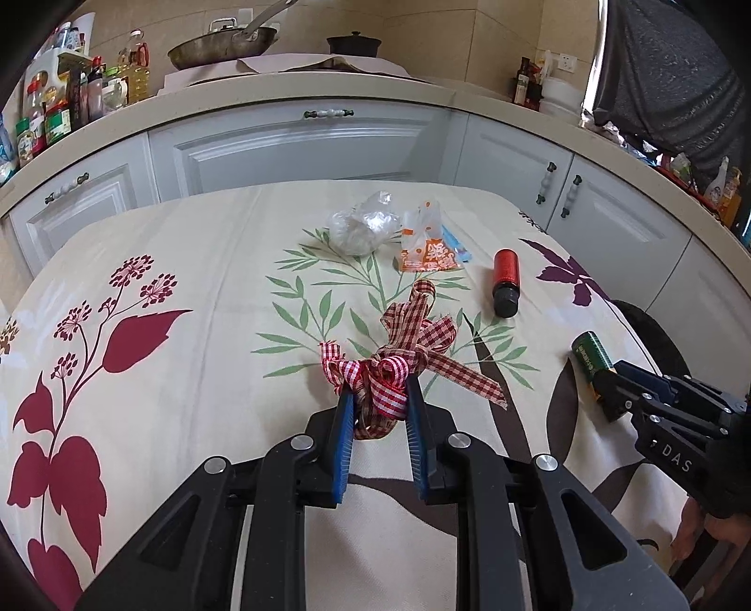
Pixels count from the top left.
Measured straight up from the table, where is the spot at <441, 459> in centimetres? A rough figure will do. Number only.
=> 6
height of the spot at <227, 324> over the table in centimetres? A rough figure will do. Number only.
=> 0
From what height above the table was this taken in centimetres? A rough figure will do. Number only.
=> 14
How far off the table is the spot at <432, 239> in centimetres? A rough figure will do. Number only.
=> 2
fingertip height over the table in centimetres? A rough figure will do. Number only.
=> 2
